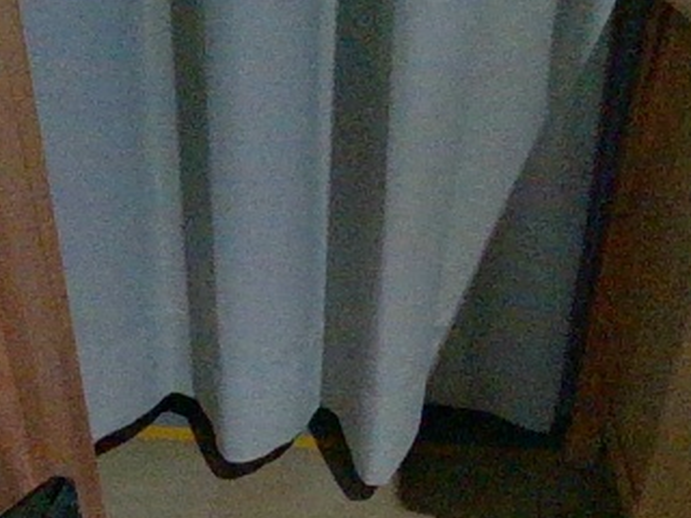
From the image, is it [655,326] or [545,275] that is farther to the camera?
[545,275]

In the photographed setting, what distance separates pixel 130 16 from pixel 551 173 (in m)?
0.362

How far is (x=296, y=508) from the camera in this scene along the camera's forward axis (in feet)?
2.672

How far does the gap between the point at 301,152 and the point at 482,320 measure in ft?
0.866

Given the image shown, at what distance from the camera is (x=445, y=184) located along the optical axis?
706 millimetres

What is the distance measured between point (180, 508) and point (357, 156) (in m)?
0.376

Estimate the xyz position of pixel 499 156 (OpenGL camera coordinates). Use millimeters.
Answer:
(130, 85, -734)

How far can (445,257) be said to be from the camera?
0.778 m

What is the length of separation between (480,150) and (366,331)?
0.186 metres

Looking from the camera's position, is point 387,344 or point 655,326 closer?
point 655,326

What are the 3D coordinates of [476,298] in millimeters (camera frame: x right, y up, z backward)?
(126, -39, -833)

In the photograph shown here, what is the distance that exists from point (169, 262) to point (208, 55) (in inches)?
8.44

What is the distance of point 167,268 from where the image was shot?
795 mm

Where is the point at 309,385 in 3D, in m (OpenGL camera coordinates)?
(-0.035, -0.124, -0.840)

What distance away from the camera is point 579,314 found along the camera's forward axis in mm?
831

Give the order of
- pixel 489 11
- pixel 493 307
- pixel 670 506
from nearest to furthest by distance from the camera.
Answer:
pixel 670 506 < pixel 489 11 < pixel 493 307

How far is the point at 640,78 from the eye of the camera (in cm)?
67.3

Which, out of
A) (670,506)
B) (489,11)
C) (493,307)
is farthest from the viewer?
(493,307)

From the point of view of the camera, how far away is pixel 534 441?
90.5cm

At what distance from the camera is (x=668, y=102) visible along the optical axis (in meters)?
0.613

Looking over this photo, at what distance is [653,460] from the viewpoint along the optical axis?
1.916ft

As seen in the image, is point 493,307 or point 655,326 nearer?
point 655,326

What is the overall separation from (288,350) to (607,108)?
34.8 centimetres
